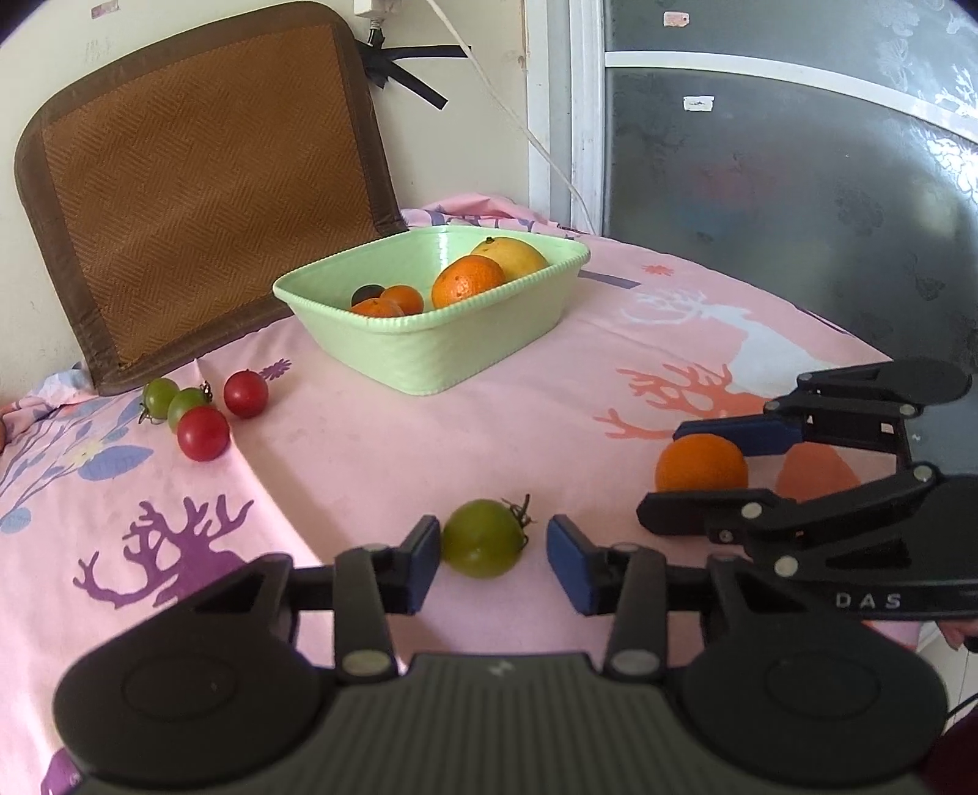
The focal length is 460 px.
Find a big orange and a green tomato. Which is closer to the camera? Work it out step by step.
Big orange: pixel (474, 274), depth ≈ 22.7 cm
Green tomato: pixel (483, 539), depth ≈ 14.4 cm
Comparison: 14.4 < 22.7
Closer to the camera: green tomato
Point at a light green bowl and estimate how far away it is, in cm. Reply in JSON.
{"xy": [419, 354], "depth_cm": 22.1}
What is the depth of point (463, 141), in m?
0.53
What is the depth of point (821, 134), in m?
0.32
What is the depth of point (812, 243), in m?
0.40
